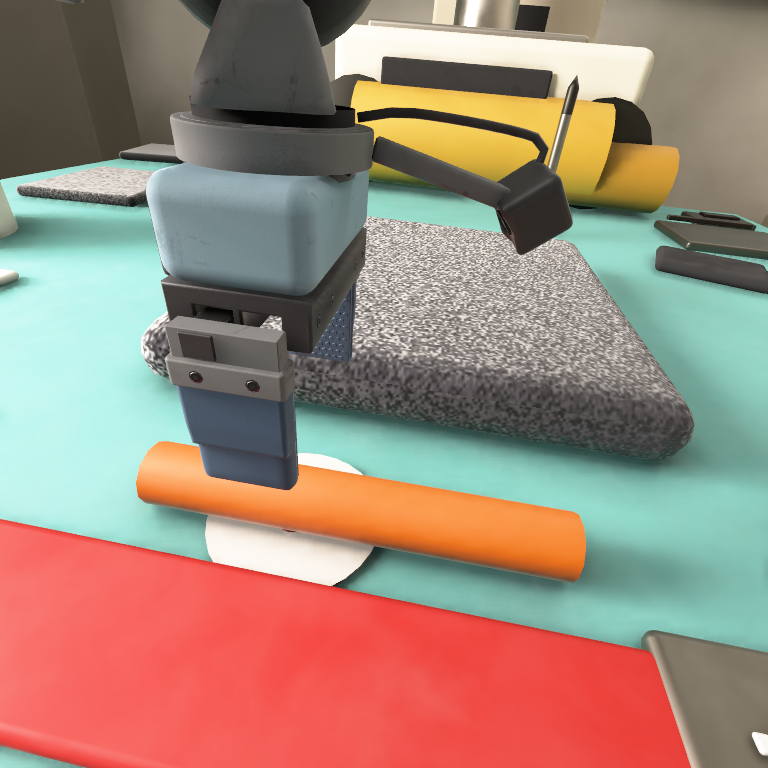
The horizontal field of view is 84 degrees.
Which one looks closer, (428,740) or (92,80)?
(428,740)

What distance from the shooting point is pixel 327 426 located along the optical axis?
35.2cm

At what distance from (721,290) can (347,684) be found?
83.1cm

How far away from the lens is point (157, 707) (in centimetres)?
17.9

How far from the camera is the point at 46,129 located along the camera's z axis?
1.726 metres

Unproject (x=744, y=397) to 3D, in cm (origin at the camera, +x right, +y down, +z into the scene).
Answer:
(37.2, 1.4, 43.9)

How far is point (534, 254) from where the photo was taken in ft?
1.943

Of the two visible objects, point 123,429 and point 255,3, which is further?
point 123,429

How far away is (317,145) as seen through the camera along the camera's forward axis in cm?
13.1

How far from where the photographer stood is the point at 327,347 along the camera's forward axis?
259mm

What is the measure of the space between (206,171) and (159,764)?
0.216 m

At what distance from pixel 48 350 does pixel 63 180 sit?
2.365 feet

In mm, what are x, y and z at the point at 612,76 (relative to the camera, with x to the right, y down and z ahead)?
(547, -737, 1020)

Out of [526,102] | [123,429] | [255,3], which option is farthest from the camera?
[526,102]

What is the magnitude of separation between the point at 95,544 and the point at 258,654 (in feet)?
0.378

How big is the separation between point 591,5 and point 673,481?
1722 millimetres

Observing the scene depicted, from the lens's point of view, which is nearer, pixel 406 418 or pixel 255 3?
pixel 255 3

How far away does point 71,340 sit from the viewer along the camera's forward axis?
42.9 cm

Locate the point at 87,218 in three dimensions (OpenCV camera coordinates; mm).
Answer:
(-534, -298, 767)

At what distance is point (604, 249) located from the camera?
0.864m

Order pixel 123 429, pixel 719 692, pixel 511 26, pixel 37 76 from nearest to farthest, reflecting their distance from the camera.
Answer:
pixel 719 692
pixel 123 429
pixel 511 26
pixel 37 76

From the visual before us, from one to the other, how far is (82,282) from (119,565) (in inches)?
18.06

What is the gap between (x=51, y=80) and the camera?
1622 millimetres
